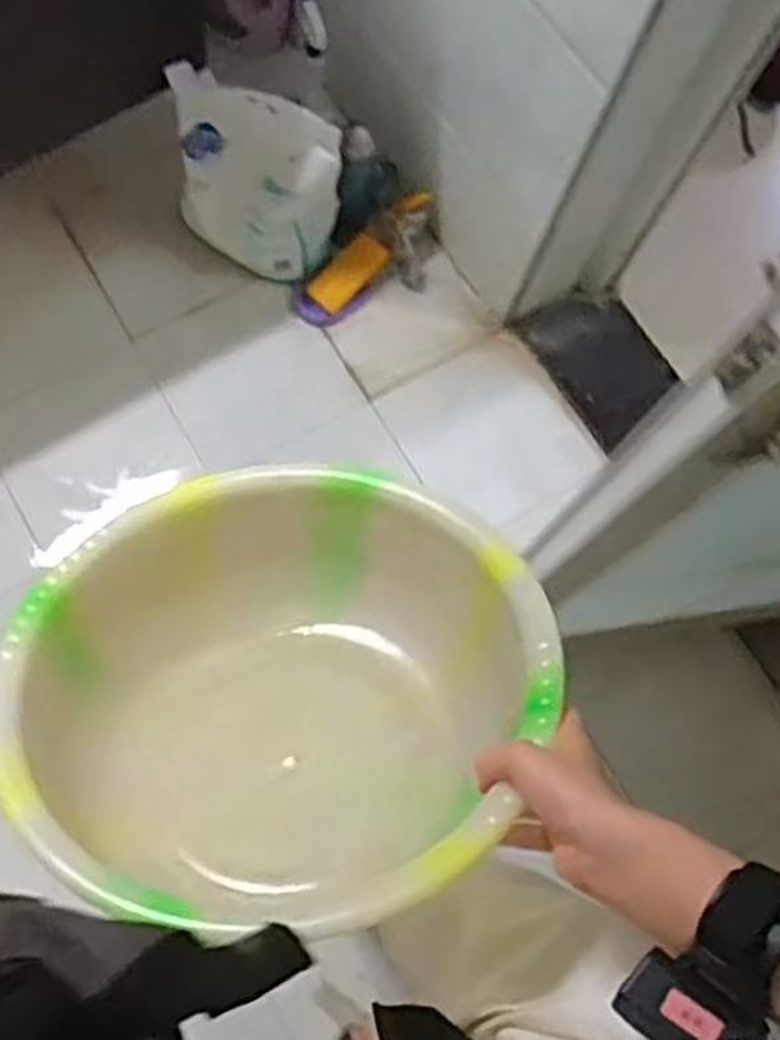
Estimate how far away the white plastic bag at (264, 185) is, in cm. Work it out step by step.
Endpoints: (168, 65), (300, 279)
True size: about 39.6 cm
Size in the image = sqrt((300 - 168)^2 + (279 - 65)^2) = 251 px
Focal length: about 940 px
Distance = focal length * true size / size in the image = 940 * 39.6 / 251 = 148.3 cm
